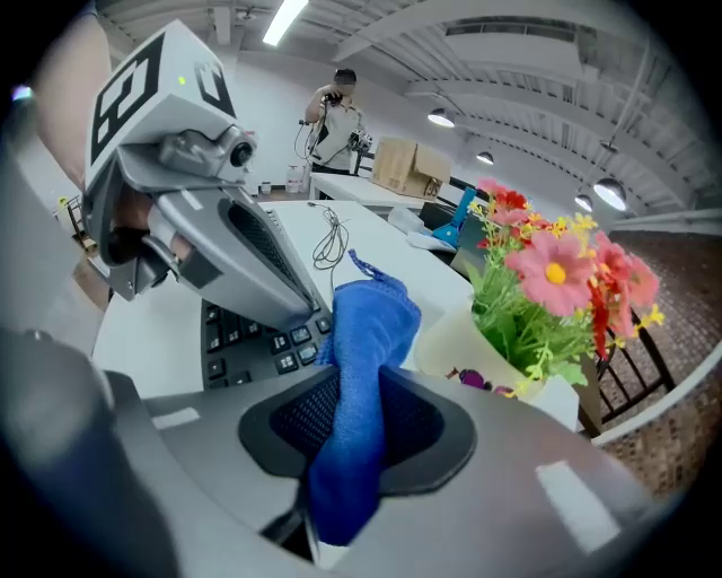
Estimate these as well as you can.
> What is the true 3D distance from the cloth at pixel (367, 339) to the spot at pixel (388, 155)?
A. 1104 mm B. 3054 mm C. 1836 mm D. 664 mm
A
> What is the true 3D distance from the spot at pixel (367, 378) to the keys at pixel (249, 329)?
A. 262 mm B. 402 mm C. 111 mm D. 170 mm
C
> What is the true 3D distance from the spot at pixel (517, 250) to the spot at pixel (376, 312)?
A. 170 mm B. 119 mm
B
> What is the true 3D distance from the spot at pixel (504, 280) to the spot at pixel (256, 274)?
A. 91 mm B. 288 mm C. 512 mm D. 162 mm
D
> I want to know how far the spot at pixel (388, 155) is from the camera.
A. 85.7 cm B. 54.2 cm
A
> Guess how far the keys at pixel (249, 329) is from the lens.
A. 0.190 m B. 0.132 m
B
